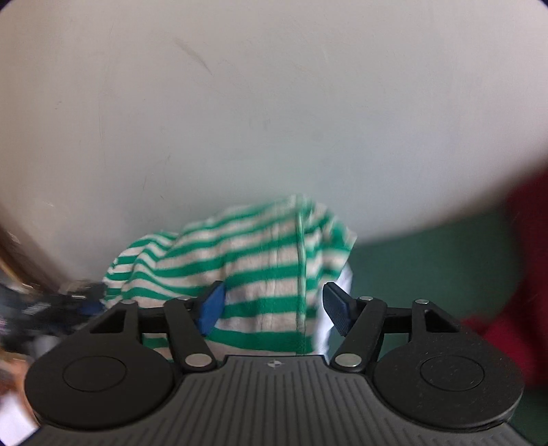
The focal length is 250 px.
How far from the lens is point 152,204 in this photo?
29.4cm

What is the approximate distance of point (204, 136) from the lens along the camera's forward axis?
209 mm

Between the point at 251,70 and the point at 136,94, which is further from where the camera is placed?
the point at 136,94

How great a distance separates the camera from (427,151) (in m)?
0.164

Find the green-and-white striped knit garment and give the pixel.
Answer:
(253, 274)

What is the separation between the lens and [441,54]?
112 mm

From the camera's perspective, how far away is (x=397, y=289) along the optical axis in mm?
186

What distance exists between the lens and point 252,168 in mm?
220

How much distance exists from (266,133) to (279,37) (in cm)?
7.7

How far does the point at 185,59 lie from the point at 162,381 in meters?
0.202

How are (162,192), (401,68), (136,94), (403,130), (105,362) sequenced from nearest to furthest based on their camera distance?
(105,362) < (401,68) < (403,130) < (136,94) < (162,192)

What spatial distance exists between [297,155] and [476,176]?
0.153 m

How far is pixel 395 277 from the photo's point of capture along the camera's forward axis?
0.196 m

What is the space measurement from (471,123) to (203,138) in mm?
219

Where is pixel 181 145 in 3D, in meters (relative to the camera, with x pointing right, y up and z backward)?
(-0.084, 0.069, -0.222)

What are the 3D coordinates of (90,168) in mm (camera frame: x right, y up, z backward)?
(-247, 69, -281)

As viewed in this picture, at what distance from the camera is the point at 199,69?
16.7cm

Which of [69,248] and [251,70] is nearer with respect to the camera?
[251,70]
